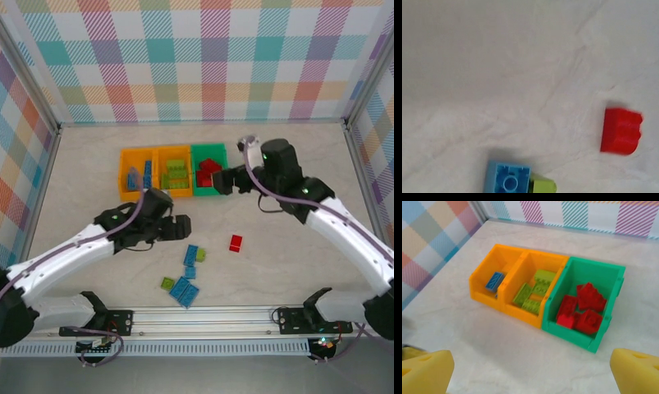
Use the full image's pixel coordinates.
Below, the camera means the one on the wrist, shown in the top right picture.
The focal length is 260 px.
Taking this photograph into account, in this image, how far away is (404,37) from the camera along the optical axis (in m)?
0.204

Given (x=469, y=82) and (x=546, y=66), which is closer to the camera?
(x=469, y=82)

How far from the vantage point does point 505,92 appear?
24.1cm

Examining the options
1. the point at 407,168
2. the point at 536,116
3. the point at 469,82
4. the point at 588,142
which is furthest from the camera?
the point at 588,142

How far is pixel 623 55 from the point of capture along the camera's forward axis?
313mm

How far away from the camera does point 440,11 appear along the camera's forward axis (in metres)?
0.220

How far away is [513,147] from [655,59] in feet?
0.687

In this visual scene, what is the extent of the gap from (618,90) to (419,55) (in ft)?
0.696

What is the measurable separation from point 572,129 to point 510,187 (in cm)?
9.3

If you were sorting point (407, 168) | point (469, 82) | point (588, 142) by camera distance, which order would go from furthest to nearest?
point (588, 142) → point (469, 82) → point (407, 168)

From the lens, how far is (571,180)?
26.6 centimetres

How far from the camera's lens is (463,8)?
0.753 feet

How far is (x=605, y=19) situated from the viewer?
0.306 metres

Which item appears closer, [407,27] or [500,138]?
[407,27]

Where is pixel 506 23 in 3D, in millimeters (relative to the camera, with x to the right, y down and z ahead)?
(-23, -68, 248)

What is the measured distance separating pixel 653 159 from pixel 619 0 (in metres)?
0.186

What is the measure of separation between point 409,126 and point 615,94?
216 mm

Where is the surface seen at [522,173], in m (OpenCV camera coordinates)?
(-0.007, 0.066, 0.221)

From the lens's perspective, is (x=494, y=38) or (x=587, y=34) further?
(x=587, y=34)

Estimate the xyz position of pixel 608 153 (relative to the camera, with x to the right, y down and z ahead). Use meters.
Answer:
(0.082, 0.061, 0.290)

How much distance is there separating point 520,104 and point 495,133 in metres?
0.037

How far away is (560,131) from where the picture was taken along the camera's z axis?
26.5 cm

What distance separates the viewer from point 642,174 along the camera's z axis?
0.311 metres
